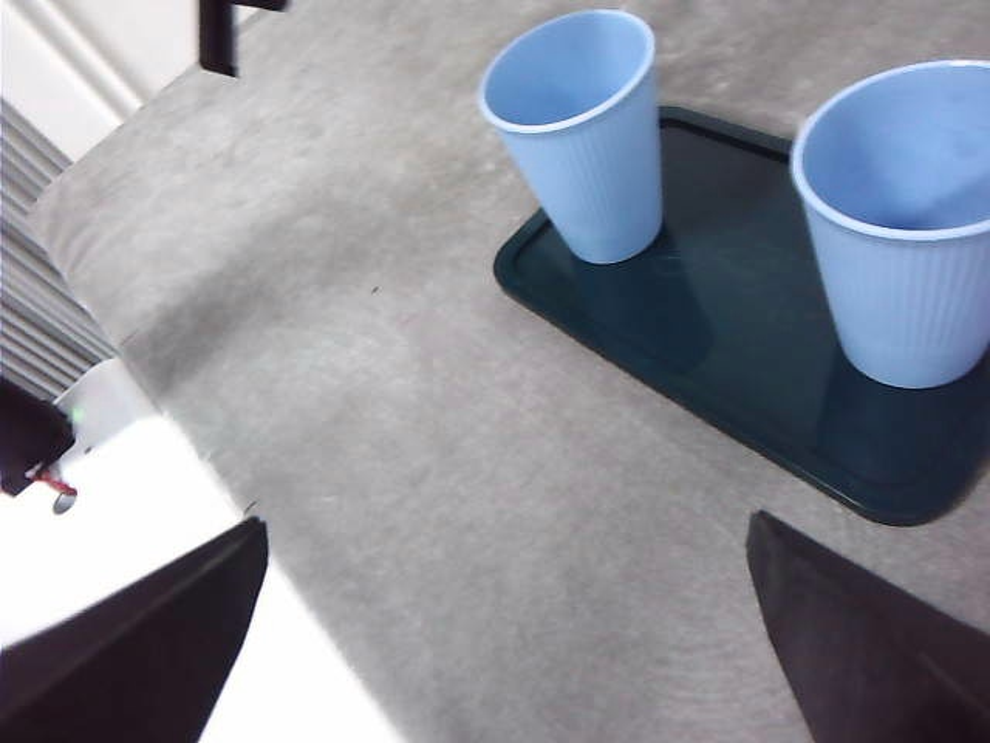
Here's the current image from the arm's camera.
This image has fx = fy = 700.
<question>Report the 3D vector pointing from the gripper's fingertips to the blue cup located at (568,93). Axes: x right, y down, z forward. Units: millimetres.</question>
<answer>31, -175, 246</answer>
